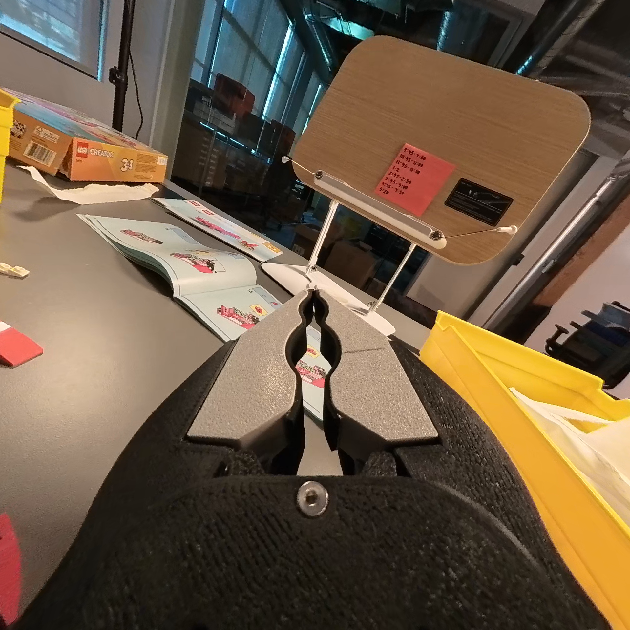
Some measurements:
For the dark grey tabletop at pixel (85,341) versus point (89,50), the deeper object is point (89,50).
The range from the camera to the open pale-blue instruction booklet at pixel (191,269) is 28.7 cm.
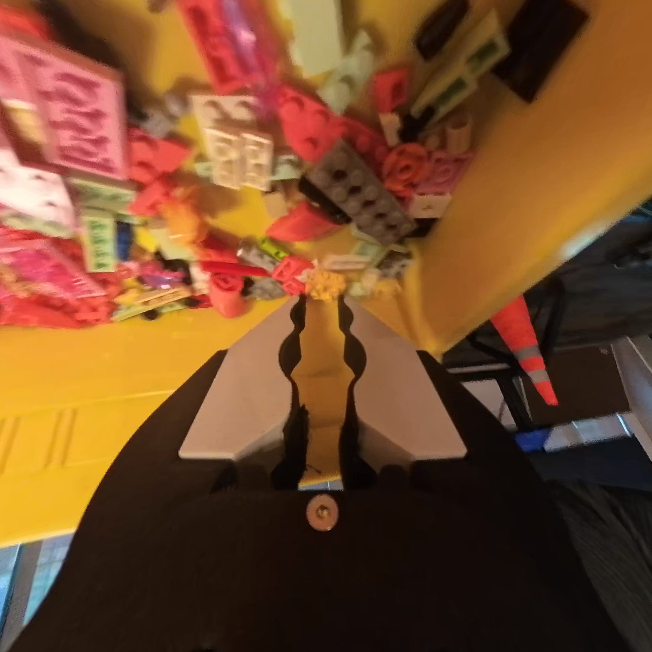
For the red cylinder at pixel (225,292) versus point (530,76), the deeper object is the red cylinder at pixel (225,292).
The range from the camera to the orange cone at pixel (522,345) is 139.9 cm.
